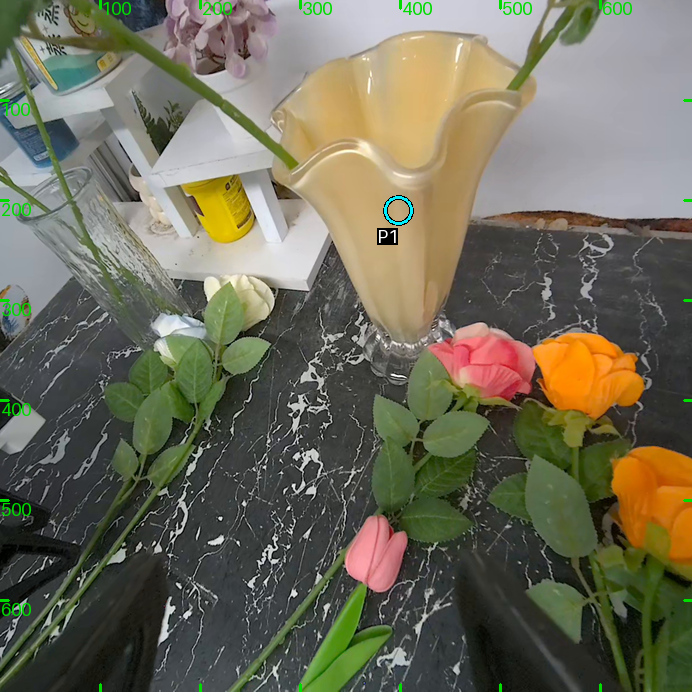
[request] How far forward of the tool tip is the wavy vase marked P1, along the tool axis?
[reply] ~6.2in
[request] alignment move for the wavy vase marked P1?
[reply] right 1.6in, then up 2.3in
